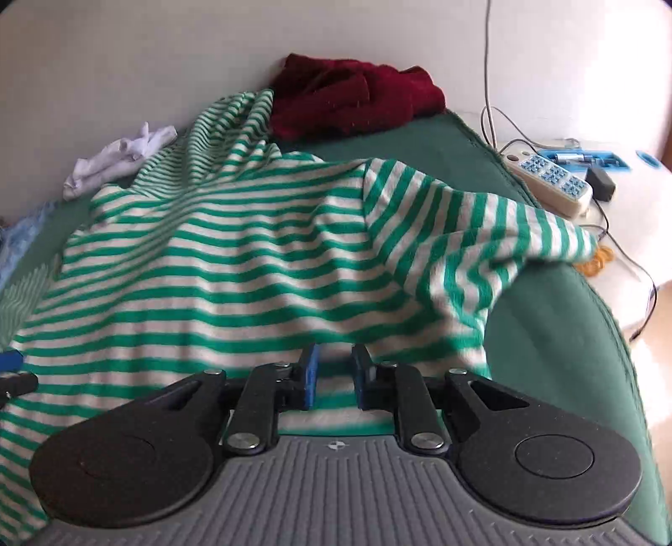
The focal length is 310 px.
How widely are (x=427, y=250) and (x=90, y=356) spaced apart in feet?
0.849

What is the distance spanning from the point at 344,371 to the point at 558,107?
727 millimetres

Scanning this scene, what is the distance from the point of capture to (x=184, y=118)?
495 mm

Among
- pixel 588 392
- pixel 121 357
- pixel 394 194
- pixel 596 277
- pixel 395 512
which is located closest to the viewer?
pixel 395 512

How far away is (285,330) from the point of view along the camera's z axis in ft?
0.589

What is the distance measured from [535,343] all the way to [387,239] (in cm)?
11.9

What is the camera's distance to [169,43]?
14.91 inches

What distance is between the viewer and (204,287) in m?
0.207

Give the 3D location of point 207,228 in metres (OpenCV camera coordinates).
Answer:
(-0.114, -0.041, 0.245)

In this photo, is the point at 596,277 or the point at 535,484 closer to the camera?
the point at 535,484

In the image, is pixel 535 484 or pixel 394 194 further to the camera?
pixel 394 194

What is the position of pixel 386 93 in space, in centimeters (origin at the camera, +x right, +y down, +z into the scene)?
(5.2, -21.9, 32.3)

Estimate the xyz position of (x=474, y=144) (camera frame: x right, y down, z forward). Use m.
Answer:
(0.153, -0.154, 0.316)

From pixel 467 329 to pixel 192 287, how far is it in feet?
0.593

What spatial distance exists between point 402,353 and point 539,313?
0.091 meters

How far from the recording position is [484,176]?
0.878 feet

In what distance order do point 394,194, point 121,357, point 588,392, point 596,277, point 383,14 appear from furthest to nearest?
point 383,14 > point 596,277 > point 394,194 > point 121,357 > point 588,392

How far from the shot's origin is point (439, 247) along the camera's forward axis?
0.632 ft

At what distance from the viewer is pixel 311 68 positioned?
0.415 m

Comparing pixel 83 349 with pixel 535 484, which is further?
pixel 83 349

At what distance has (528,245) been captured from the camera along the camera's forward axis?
175 millimetres

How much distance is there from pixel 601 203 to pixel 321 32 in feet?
1.824

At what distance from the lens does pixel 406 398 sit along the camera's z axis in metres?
0.075
